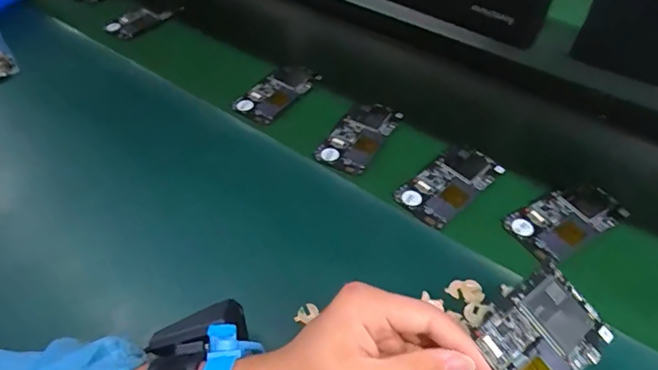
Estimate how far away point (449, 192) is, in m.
0.493
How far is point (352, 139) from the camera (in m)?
0.546
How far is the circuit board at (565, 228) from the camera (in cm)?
46.8
